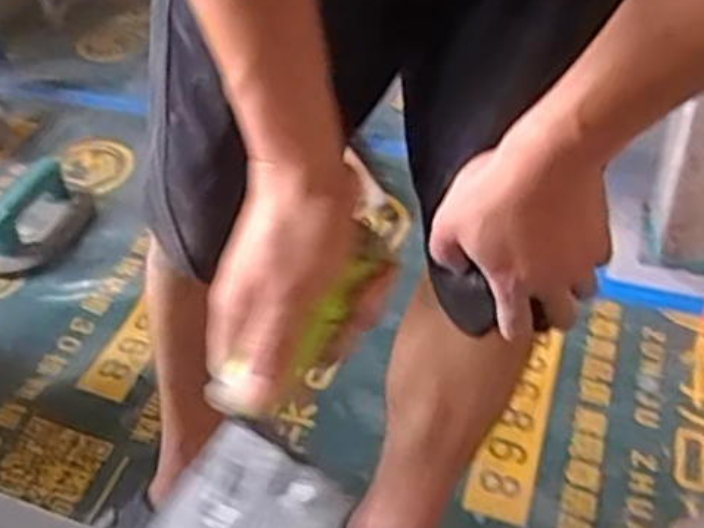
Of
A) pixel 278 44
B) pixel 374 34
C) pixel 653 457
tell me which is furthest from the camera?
pixel 653 457

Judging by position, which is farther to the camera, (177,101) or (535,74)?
(177,101)

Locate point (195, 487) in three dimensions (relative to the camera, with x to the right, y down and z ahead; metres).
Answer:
(-0.091, 0.126, 0.504)

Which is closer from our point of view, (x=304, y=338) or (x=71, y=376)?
(x=304, y=338)

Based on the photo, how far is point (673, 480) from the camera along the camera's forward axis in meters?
1.03

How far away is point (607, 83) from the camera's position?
47.2cm

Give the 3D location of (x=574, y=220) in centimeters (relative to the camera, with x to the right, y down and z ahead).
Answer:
(13.2, -2.8, 55.7)

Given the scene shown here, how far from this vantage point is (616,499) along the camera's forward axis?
1014 millimetres

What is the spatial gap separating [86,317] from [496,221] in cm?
79.7

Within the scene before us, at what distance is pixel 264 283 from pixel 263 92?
92 millimetres

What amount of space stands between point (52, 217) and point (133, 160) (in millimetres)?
191

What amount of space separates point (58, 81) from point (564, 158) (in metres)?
1.47

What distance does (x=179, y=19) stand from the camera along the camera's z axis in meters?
0.59

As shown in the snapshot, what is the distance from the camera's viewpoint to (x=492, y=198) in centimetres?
54.4

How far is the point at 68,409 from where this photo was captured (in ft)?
3.55

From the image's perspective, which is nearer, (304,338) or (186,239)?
(304,338)

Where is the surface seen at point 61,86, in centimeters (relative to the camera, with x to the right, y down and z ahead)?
(-59.7, -36.4, 171.1)

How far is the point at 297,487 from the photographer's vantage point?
0.48 metres

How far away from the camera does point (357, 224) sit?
431mm

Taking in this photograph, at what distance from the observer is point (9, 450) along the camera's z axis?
102.3 centimetres

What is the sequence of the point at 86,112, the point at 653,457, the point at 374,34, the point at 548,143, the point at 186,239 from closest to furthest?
the point at 548,143 < the point at 374,34 < the point at 186,239 < the point at 653,457 < the point at 86,112

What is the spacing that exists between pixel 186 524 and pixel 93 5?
166.5 centimetres

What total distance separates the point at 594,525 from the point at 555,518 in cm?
3.8
